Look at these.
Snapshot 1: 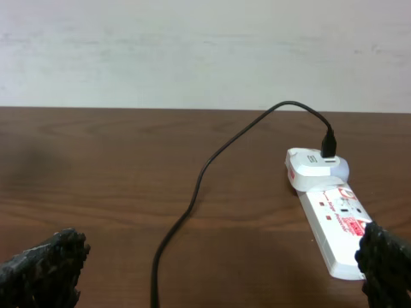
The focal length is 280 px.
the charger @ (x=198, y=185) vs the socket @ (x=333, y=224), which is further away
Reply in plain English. Measured from the camera, the farther of the charger @ (x=198, y=185) and the socket @ (x=333, y=224) is the charger.
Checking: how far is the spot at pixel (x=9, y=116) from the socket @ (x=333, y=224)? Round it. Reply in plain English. The distance of the spot at pixel (x=9, y=116) from the socket @ (x=333, y=224) is about 25 inches.
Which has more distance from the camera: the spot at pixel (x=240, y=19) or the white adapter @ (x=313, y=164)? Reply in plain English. Of the pair the white adapter @ (x=313, y=164) and the spot at pixel (x=240, y=19), the one farther out is the spot at pixel (x=240, y=19).
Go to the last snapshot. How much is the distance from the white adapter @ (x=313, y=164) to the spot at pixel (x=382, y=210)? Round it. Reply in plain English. The straight-line distance between the white adapter @ (x=313, y=164) and the spot at pixel (x=382, y=210) is 4 inches.
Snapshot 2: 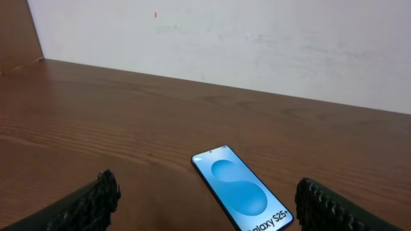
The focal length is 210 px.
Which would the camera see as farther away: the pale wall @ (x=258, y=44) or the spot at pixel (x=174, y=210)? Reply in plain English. For the pale wall @ (x=258, y=44) versus the spot at pixel (x=174, y=210), the deeper object is the pale wall @ (x=258, y=44).
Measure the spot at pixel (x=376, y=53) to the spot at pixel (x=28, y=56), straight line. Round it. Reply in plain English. Taking depth into account, the spot at pixel (x=376, y=53) and the spot at pixel (x=28, y=56) are 37 inches apart.
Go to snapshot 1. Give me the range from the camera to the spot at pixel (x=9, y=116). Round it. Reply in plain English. The spot at pixel (x=9, y=116) sits 23 inches from the camera.
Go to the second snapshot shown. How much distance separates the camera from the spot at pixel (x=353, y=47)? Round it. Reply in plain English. The spot at pixel (x=353, y=47) sits 21 inches from the camera.
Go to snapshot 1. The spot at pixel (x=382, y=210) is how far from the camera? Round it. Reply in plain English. From the look of it, the spot at pixel (x=382, y=210) is 13 inches from the camera.
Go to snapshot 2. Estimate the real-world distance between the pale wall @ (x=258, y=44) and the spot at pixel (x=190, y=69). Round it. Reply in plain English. Between the pale wall @ (x=258, y=44) and the spot at pixel (x=190, y=69), the distance is 8 inches.
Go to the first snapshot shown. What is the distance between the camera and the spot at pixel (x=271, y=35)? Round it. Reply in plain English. From the lens, the spot at pixel (x=271, y=35) is about 21 inches away.
